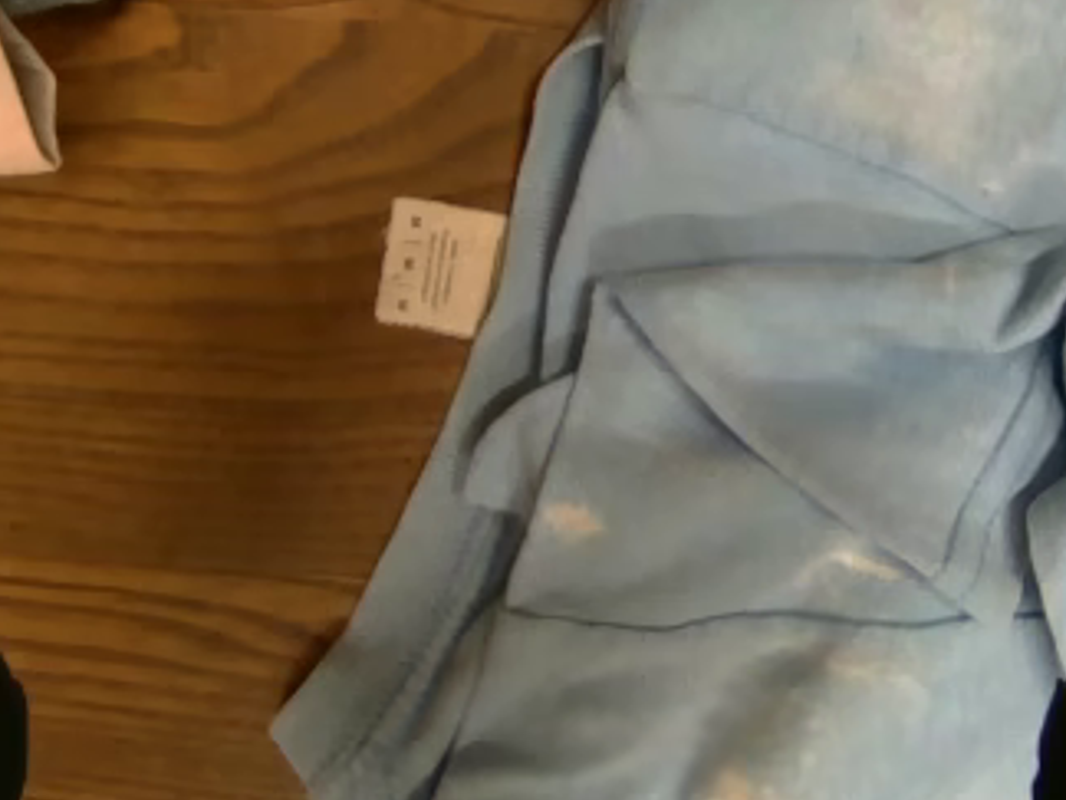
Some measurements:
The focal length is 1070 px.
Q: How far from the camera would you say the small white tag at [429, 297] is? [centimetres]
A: 22.6 centimetres
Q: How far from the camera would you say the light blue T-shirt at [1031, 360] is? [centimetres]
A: 20.2 centimetres
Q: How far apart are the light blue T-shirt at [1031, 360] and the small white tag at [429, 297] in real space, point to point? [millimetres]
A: 120 millimetres
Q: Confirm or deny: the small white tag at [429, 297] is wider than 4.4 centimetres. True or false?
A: False
